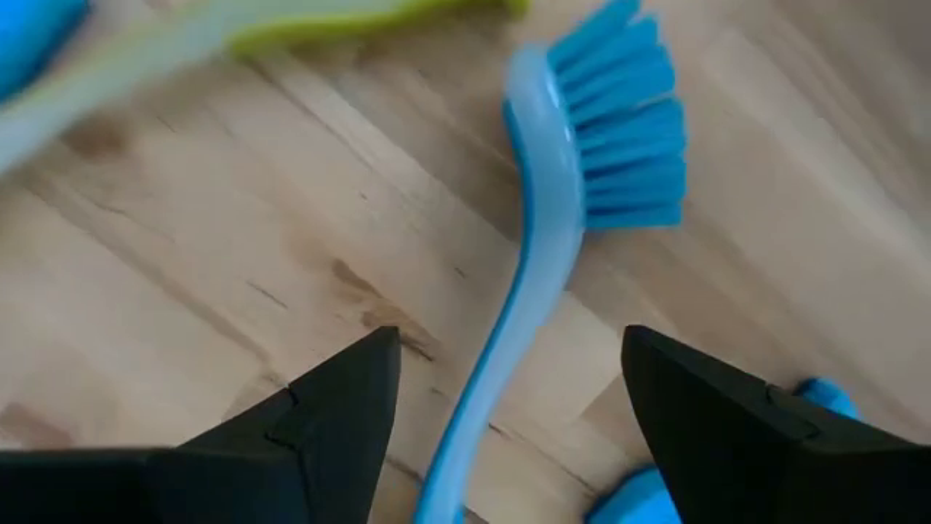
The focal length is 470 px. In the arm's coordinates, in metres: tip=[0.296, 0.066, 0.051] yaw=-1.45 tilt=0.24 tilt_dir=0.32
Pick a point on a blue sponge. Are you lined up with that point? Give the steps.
Blue sponge: at (34, 26)
Spot straight below the gripper: (514, 304)
Error right in the image ≈ -0.148 m
Error up in the image ≈ 0.084 m
Image right, in the arm's axes = (cos(yaw), sin(yaw)) = (cos(-1.45), sin(-1.45)) = (0.121, -0.993)
Image up, in the arm's axes = (-sin(yaw), cos(yaw)) = (0.993, 0.121)
Move = error right * image right + error up * image up = -0.148 * (0.121, -0.993) + 0.084 * (0.993, 0.121) = (0.066, 0.157) m
Target = tip + move = (0.296, 0.066) + (0.066, 0.157) = (0.362, 0.223) m
Length of the move = sqrt(0.066^2 + 0.157^2) = 0.170 m
Lined up (within 0.02 m)? 0.170 >= 0.02, so no
